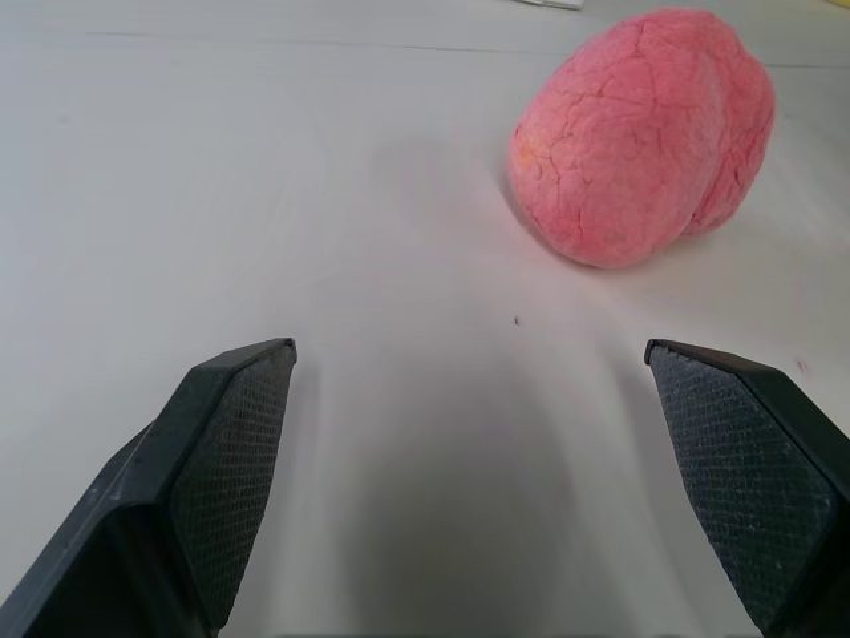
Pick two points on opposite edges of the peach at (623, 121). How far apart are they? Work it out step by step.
Real span ≈ 6.5 cm
Edges: (569, 55), (713, 229)
Span in the image = √((713 - 569)² + (229 - 55)²) = 226 px
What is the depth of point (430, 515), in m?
0.102
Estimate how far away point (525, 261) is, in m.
0.155
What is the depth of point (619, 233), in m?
0.138
